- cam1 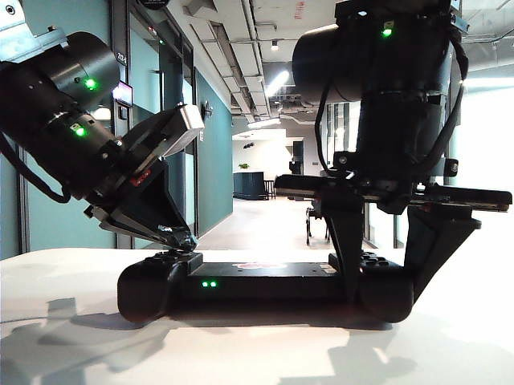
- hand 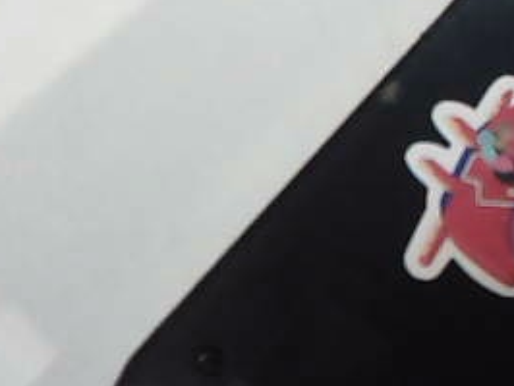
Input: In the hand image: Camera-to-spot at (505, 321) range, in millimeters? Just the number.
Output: 127
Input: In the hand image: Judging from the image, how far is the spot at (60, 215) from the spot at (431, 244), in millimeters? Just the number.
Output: 63
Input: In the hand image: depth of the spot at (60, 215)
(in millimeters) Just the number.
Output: 154
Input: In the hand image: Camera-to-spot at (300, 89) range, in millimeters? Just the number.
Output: 167
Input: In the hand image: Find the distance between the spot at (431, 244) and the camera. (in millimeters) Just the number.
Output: 130
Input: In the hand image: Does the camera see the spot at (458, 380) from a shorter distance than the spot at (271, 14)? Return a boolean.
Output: true
